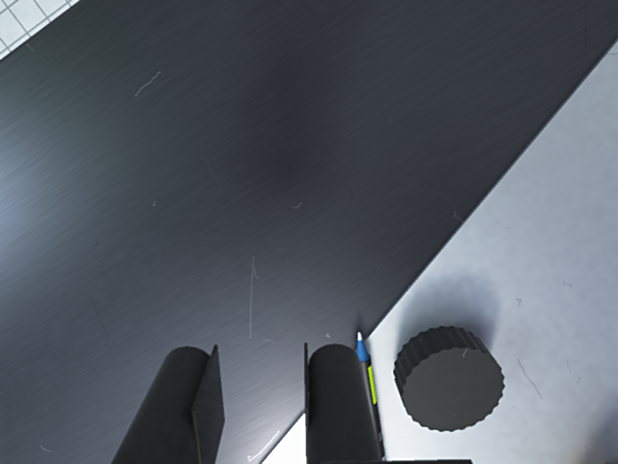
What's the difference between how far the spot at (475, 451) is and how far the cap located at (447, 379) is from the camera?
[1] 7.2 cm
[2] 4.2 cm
2
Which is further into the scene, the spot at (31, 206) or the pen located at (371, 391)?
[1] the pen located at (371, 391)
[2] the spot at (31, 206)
1
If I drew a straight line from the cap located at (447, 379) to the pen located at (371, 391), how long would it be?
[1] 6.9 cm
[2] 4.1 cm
2
